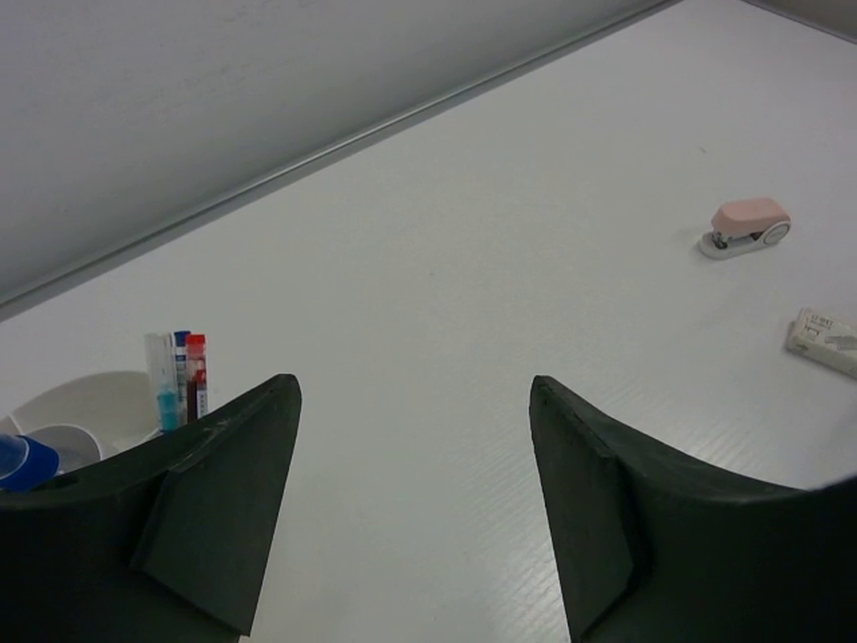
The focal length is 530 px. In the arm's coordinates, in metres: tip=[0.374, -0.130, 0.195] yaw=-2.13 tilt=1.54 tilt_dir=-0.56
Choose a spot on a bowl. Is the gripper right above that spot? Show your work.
Bowl: pixel (81, 397)
Spot straight below the gripper: (454, 559)
Error right in the picture ≈ -0.198 m
Error up in the picture ≈ 0.065 m
Picture right, in the arm's axes = (cos(yaw), sin(yaw)) = (cos(-2.13), sin(-2.13)) = (-0.531, -0.848)
Picture up, in the arm's axes = (-sin(yaw), cos(yaw)) = (0.848, -0.531)
Move = error right × picture right + error up × picture up = -0.198 × (-0.531, -0.848) + 0.065 × (0.848, -0.531) = (0.160, 0.133) m
Target = tip + move = (0.374, -0.130) + (0.160, 0.133) = (0.534, 0.003) m
Length of the move = √(0.160² + 0.133²) = 0.208 m
Lined up (within 0.02 m)? 0.208 ≥ 0.02, so no
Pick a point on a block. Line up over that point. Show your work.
Block: pixel (826, 338)
Spot straight below the gripper: (454, 559)
Error right in the picture ≈ 0.258 m
Error up in the picture ≈ 0.130 m
Picture right, in the arm's axes = (cos(yaw), sin(yaw)) = (cos(-2.13), sin(-2.13)) = (-0.531, -0.848)
Picture up, in the arm's axes = (-sin(yaw), cos(yaw)) = (0.848, -0.531)
Move = error right × picture right + error up × picture up = 0.258 × (-0.531, -0.848) + 0.130 × (0.848, -0.531) = (-0.027, -0.288) m
Target = tip + move = (0.374, -0.130) + (-0.027, -0.288) = (0.347, -0.418) m
Length of the move = √((-0.027)² + (-0.288)²) = 0.289 m
Lined up to begin with (within 0.02 m)? 0.289 ≥ 0.02, so no
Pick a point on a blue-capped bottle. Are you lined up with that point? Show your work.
Blue-capped bottle: pixel (19, 462)
Spot straight below the gripper: (454, 559)
Error right in the picture ≈ -0.172 m
Error up in the picture ≈ 0.009 m
Picture right, in the arm's axes = (cos(yaw), sin(yaw)) = (cos(-2.13), sin(-2.13)) = (-0.531, -0.848)
Picture up, in the arm's axes = (-sin(yaw), cos(yaw)) = (0.848, -0.531)
Move = error right × picture right + error up × picture up = -0.172 × (-0.531, -0.848) + 0.009 × (0.848, -0.531) = (0.099, 0.141) m
Target = tip + move = (0.374, -0.130) + (0.099, 0.141) = (0.473, 0.011) m
Length of the move = √(0.099² + 0.141²) = 0.172 m
Lined up (within 0.02 m)? 0.172 ≥ 0.02, so no
